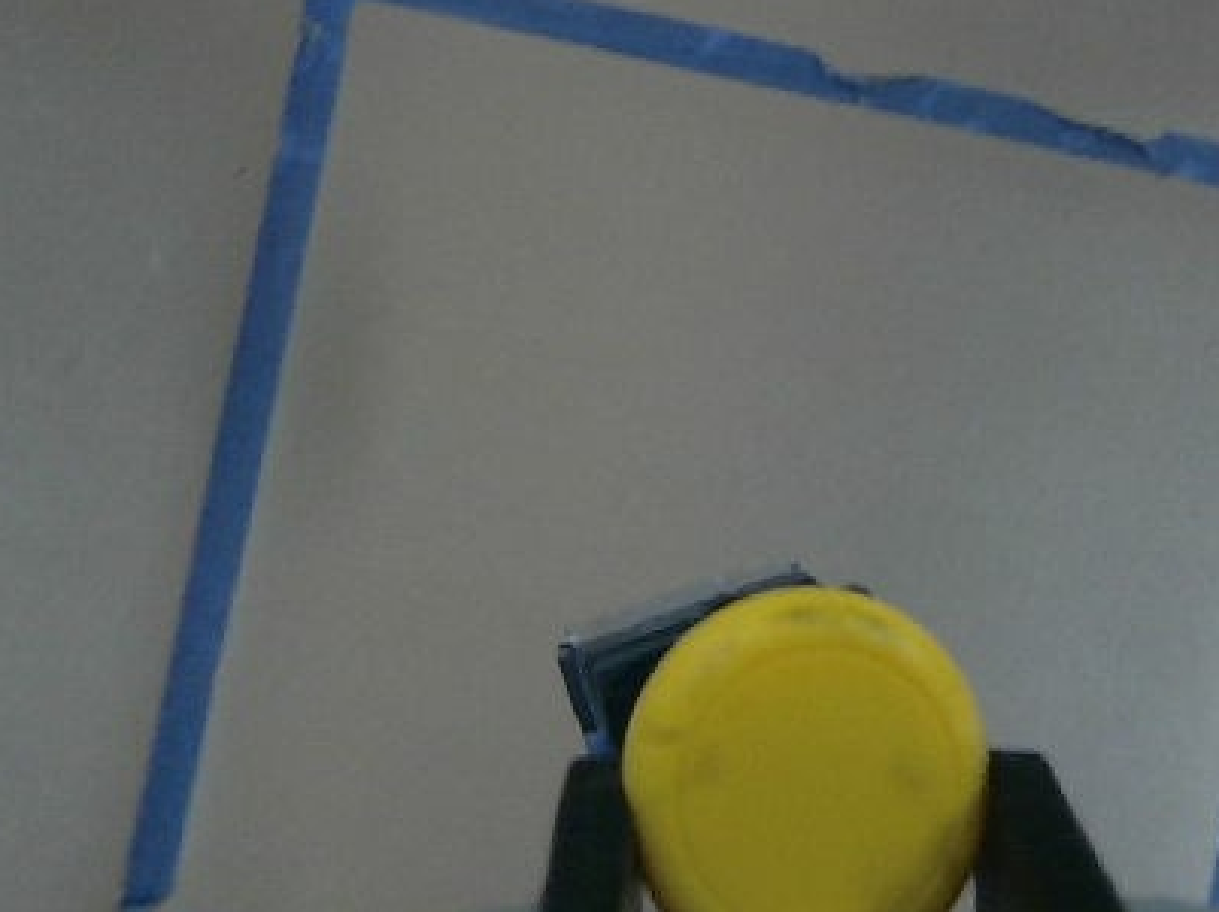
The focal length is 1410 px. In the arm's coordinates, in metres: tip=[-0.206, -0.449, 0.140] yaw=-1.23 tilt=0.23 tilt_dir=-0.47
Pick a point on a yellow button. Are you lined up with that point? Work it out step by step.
Yellow button: pixel (805, 783)
Spot straight below the gripper: (804, 840)
Gap right in the image ≈ -0.004 m
Gap up in the image ≈ 0.011 m
Image right, in the arm's axes = (cos(yaw), sin(yaw)) = (cos(-1.23), sin(-1.23)) = (0.334, -0.942)
Image up, in the arm's axes = (-sin(yaw), cos(yaw)) = (0.942, 0.334)
Move = gap right × image right + gap up × image up = -0.004 × (0.334, -0.942) + 0.011 × (0.942, 0.334) = (0.009, 0.007) m
Target = tip + move = (-0.206, -0.449) + (0.009, 0.007) = (-0.197, -0.442) m
Distance to move = √(0.009² + 0.007²) = 0.011 m
Lined up (within 0.02 m)? 0.011 < 0.02, so yes
